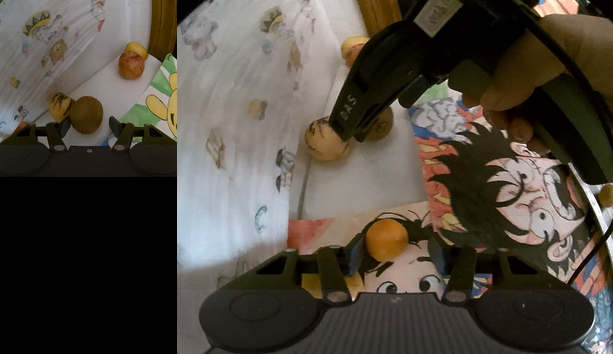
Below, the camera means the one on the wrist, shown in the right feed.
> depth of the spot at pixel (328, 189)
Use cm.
20.9 centimetres
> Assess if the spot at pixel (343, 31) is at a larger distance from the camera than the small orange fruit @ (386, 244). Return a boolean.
true
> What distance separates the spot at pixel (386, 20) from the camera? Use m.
0.301 metres
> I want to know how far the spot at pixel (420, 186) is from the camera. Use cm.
19.2 centimetres
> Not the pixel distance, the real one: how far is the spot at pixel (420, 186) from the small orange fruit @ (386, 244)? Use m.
0.069 metres
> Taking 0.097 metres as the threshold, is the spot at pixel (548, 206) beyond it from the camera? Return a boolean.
true
